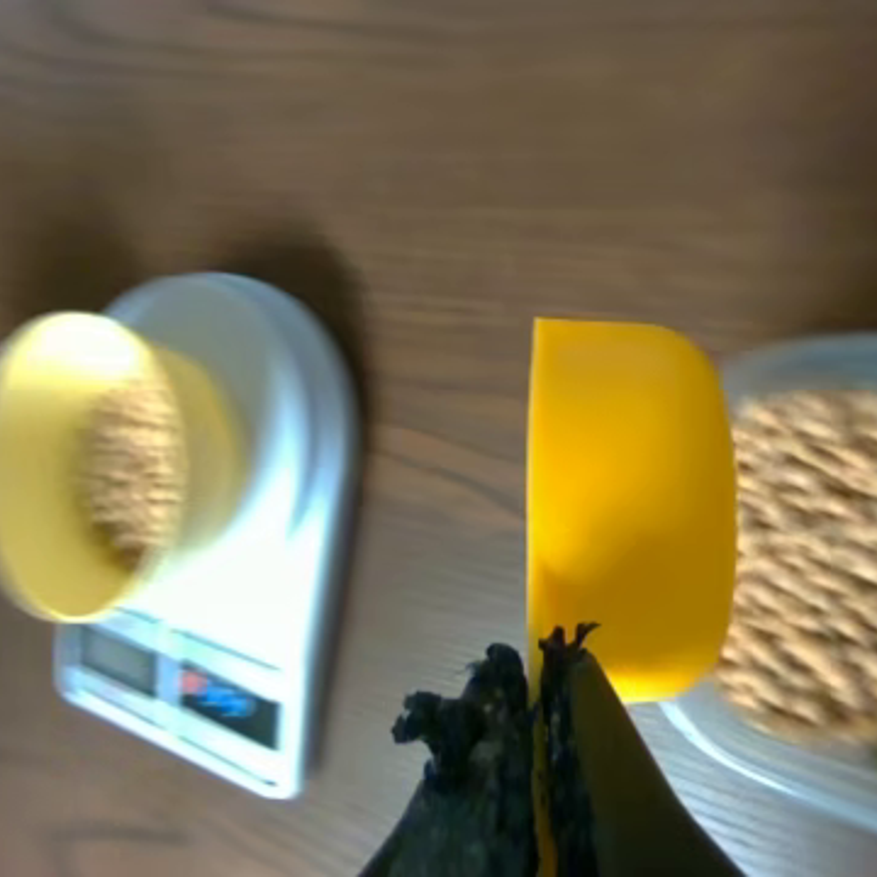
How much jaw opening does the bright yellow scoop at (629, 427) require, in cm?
approximately 3.0 centimeters
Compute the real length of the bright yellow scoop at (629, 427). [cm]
approximately 5.6 centimeters
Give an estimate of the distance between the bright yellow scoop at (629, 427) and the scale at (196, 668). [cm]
approximately 31.0 centimeters
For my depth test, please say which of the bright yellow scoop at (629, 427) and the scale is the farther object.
the scale
